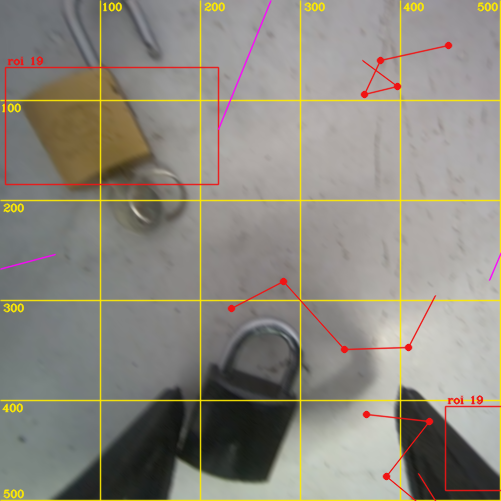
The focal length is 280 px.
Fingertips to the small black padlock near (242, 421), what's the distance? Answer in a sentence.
The small black padlock near (242, 421) is 1.6 centimeters away.
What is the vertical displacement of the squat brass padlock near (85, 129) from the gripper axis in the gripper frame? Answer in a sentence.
Moving 8.0 centimeters up aligns it.
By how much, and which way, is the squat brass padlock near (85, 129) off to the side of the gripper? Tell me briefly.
Something like 5.6 centimeters to the left.
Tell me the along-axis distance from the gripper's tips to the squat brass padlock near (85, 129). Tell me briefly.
About 2.2 centimeters, forward only.
